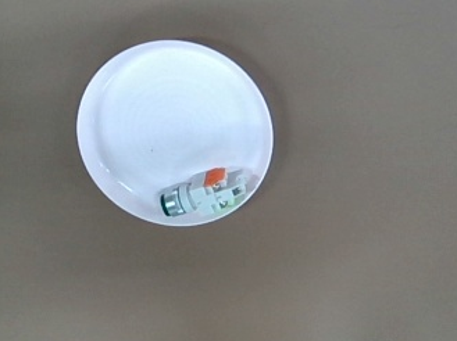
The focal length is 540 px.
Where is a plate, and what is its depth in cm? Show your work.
Pixel: (172, 112)
Opposite edges: (77, 133), (272, 133)
Apparent size = 272 - 77 = 195 px
Actual size: about 18.4 cm
Depth = focal length * actual size / apparent size = 540 * 18.4 / 195 = 51.0 cm
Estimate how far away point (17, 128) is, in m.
0.527
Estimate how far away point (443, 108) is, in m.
0.498
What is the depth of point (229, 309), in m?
0.594
